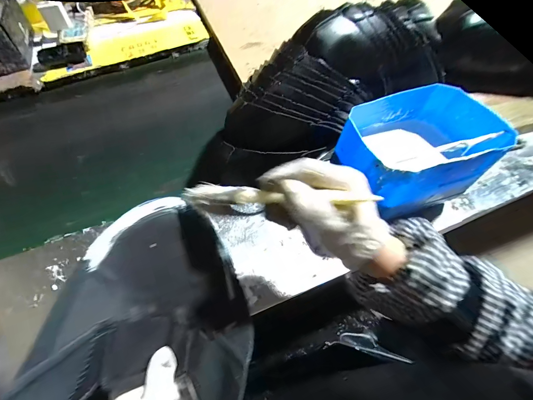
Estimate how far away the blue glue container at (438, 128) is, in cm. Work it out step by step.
Opposite edges: (380, 215), (496, 113)
Physical size: about 22.6 cm
Size in pixels = sqrt((496 - 380)^2 + (215 - 113)^2) = 154 px
Focal length: about 260 px
Depth = focal length * physical size / size in pixels = 260 * 22.6 / 154 = 38.2 cm
